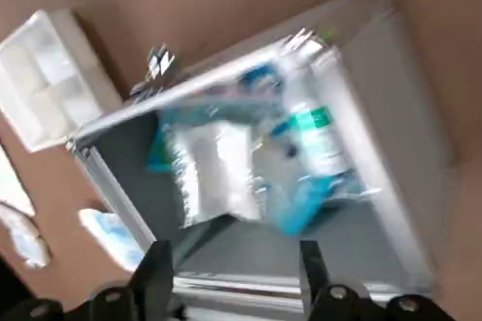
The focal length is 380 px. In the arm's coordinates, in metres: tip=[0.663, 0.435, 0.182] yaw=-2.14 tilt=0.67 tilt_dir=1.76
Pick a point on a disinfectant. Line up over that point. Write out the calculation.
Disinfectant: at (320, 139)
Where the gripper would land: (364, 83)
Offset right in the picture ≈ -0.012 m
Offset up in the picture ≈ -0.021 m
Picture right, in the arm's axes = (cos(yaw), sin(yaw)) = (cos(-2.14), sin(-2.14)) = (-0.539, -0.842)
Picture up, in the arm's axes = (-sin(yaw), cos(yaw)) = (0.842, -0.539)
Move = offset right × picture right + offset up × picture up = -0.012 × (-0.539, -0.842) + (-0.021) × (0.842, -0.539) = (-0.011, 0.021) m
Target = tip + move = (0.663, 0.435) + (-0.011, 0.021) = (0.652, 0.456) m
Distance to move = √((-0.011)² + 0.021²) = 0.024 m
Lined up before moving (within 0.02 m)? 0.024 ≥ 0.02, so no
